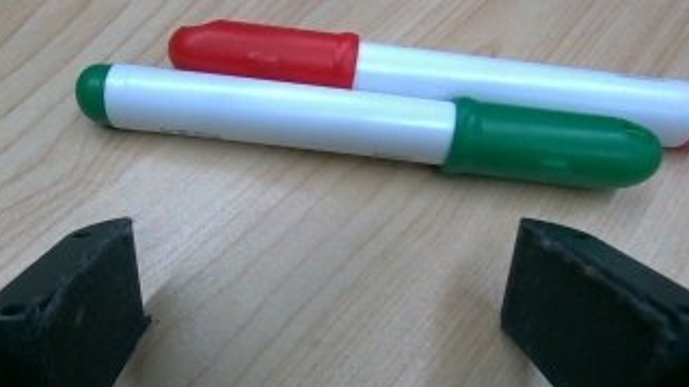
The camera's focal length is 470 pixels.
| true distance the green marker seen at column 465, row 135 to the red marker seen at column 685, row 109 | 53mm |
| the green marker seen at column 465, row 135 - width | 14mm |
| length estimate for the green marker seen at column 465, row 135 | 133mm |
